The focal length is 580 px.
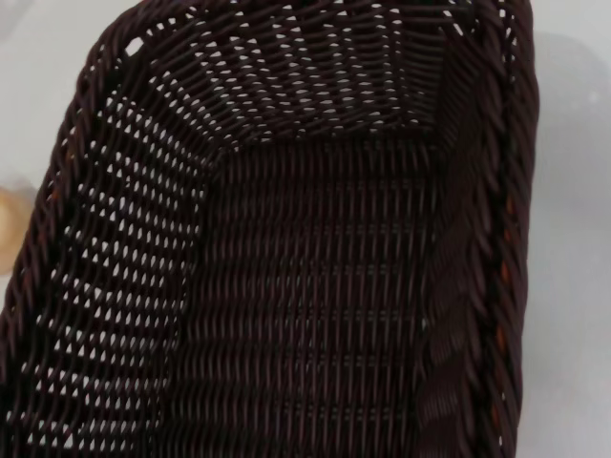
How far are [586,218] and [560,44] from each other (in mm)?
108

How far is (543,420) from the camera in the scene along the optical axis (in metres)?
0.285

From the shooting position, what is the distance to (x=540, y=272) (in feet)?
1.016

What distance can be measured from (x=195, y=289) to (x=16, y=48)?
0.869ft

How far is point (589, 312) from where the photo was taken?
0.296 meters

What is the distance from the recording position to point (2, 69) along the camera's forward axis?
46.2 cm

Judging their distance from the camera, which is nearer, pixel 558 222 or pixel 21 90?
pixel 558 222

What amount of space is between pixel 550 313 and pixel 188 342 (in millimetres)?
206

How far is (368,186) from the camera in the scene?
0.344 meters

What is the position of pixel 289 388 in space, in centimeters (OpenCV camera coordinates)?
(-1.2, 8.8, 32.0)

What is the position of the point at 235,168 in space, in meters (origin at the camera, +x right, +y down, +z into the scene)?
(-0.050, -0.041, 0.380)

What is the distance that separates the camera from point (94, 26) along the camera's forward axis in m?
0.444

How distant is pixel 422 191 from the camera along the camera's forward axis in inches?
12.98

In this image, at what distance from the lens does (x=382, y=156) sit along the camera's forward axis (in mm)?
347

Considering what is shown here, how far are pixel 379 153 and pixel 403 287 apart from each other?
0.084m

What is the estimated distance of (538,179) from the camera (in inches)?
12.72

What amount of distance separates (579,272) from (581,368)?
0.162 feet

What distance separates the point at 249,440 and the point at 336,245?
118 mm

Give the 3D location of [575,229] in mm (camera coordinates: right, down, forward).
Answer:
(140, 0, 311)
